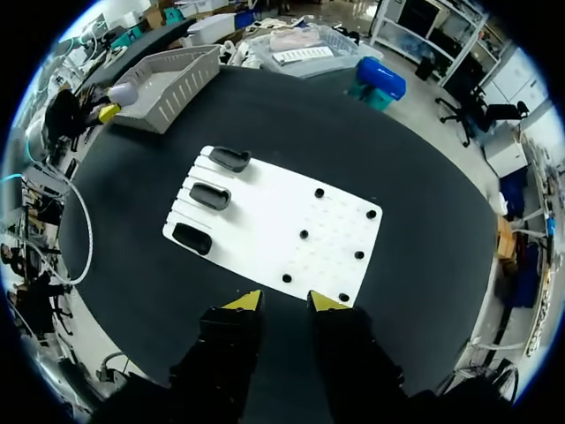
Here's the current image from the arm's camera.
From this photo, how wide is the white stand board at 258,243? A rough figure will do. Probably around 16 cm.
